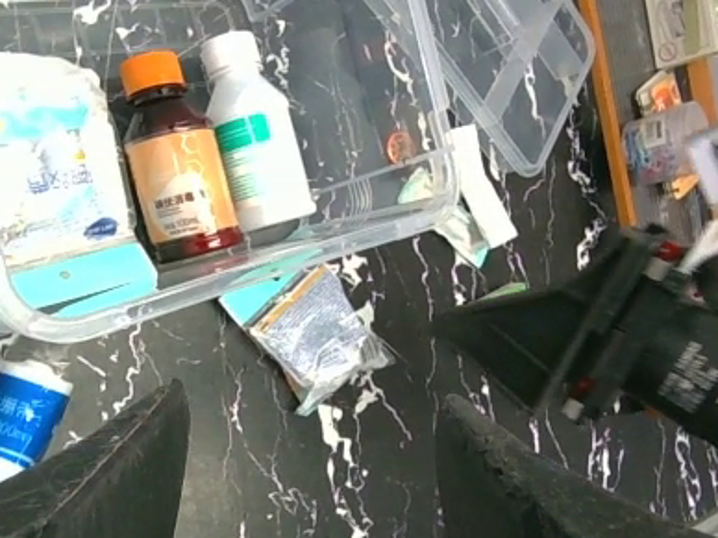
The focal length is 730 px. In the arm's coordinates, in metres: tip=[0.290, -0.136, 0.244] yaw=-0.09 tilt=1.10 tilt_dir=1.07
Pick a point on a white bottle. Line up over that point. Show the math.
White bottle: at (248, 111)
Where the gripper would land: (26, 389)
Error right in the picture ≈ 0.098 m
Error up in the picture ≈ 0.137 m
Picture right, in the arm's axes = (cos(yaw), sin(yaw)) = (cos(-0.09), sin(-0.09)) = (0.996, -0.090)
Picture up, in the arm's axes = (-sin(yaw), cos(yaw)) = (0.090, 0.996)
Move = error right * picture right + error up * picture up = 0.098 * (0.996, -0.090) + 0.137 * (0.090, 0.996) = (0.110, 0.128) m
New position = tip + move = (0.290, -0.136) + (0.110, 0.128) = (0.400, -0.008) m
Length of the move = sqrt(0.110^2 + 0.128^2) = 0.169 m
Lined up before moving (within 0.02 m)? 0.169 >= 0.02, so no
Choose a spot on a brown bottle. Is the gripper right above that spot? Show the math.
Brown bottle: at (174, 159)
Where the gripper would land: (26, 389)
Error right in the picture ≈ 0.059 m
Error up in the picture ≈ 0.106 m
Picture right, in the arm's axes = (cos(yaw), sin(yaw)) = (cos(-0.09), sin(-0.09)) = (0.996, -0.090)
Picture up, in the arm's axes = (-sin(yaw), cos(yaw)) = (0.090, 0.996)
Move = error right * picture right + error up * picture up = 0.059 * (0.996, -0.090) + 0.106 * (0.090, 0.996) = (0.068, 0.100) m
New position = tip + move = (0.290, -0.136) + (0.068, 0.100) = (0.358, -0.036) m
Length of the move = sqrt(0.068^2 + 0.100^2) = 0.121 m
Lined up (within 0.02 m)? 0.121 >= 0.02, so no
